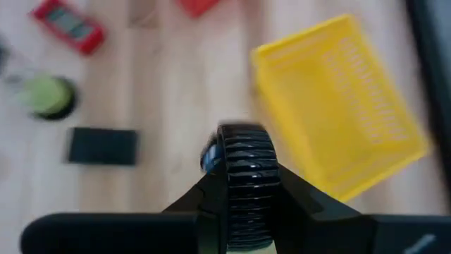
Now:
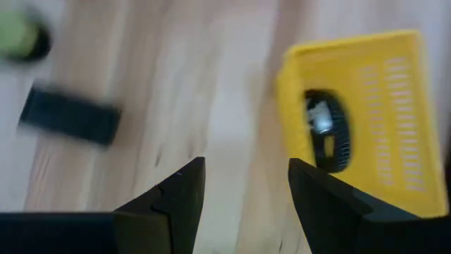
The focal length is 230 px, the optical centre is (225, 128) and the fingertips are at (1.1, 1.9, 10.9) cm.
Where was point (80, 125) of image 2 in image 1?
[110, 151]
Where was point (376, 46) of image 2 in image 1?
[321, 33]
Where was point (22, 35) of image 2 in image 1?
[60, 97]
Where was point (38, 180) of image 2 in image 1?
[85, 203]
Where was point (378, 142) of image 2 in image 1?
[357, 110]
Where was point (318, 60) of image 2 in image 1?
[281, 55]
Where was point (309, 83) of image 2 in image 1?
[282, 76]
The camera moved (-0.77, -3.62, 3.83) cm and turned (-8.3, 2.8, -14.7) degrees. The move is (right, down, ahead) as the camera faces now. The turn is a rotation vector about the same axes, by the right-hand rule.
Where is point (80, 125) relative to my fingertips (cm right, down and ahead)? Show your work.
Match in image 1: (110, 151)
Lens distortion: small
Corrected for the turn = (110, 151) rotated by (8.3, -2.8, 14.7) degrees = (97, 86)
Parallax in y = 86 - 125 = -39 px
Pixels from centre = 86 - 128 = -42 px
Depth = (focal length × move down - pixels from centre × move ahead) / parallax = (230 × (-3.62) - (-42) × 3.83) / (-39) = (-832.6 - (-160.86)) / (-39) = -671.74 / (-39) = 17.2 cm
Right of the camera ≈ -11.0 cm
Down from the camera ≈ -0.2 cm
From the fingertips = (right, down, depth) - fingertips = (-11.0, -0.2, 17.2) - (1.1, 1.9, 10.9) = (-12.1, -2.1, 6.3) cm
If I closed now, would that point be between the fingertips? no
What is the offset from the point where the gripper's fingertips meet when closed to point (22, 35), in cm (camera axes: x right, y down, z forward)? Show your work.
Match in image 1: (60, 97)
Lens distortion: small
Corrected for the turn = (60, 97) rotated by (8.3, -2.8, 14.7) degrees = (53, 14)
Parallax in x = 53 - 22 = 31 px
Pixels from centre = 53 - 225 = -172 px
Depth = (focal length × move right - pixels from centre × move ahead) / parallax = (230 × (-0.77) - (-172) × 3.83) / 31 = (-177.1 - (-658.76)) / 31 = 481.66 / 31 = 15.5 cm
Right of the camera = (x - centre x) × depth / focal length = (22 - 225) × 15.5 / 230 = -13.7 cm
Down from the camera = (y - centre y) × depth / focal length = (35 - 128) × 15.5 / 230 = -6.3 cm
From the fingertips = (right, down, depth) - fingertips = (-13.7, -6.3, 15.5) - (1.1, 1.9, 10.9) = (-14.8, -8.2, 4.6) cm
If I closed now, would that point be between the fingertips? no
